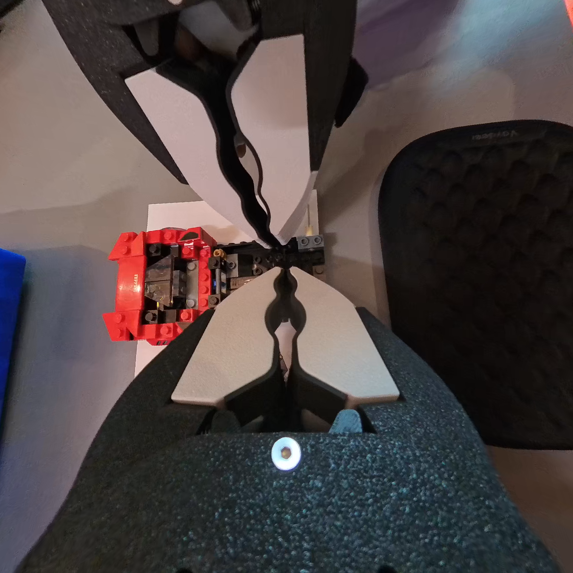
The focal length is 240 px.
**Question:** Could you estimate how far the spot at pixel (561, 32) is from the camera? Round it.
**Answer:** 17 centimetres.

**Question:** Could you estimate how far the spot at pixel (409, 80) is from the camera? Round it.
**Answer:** 18 centimetres.

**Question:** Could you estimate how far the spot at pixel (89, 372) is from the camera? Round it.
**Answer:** 17 centimetres.

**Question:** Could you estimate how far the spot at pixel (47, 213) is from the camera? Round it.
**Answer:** 20 centimetres.

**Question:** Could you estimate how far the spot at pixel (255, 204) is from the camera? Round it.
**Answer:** 13 centimetres.

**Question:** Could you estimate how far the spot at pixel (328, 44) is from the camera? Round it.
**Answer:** 7 centimetres.

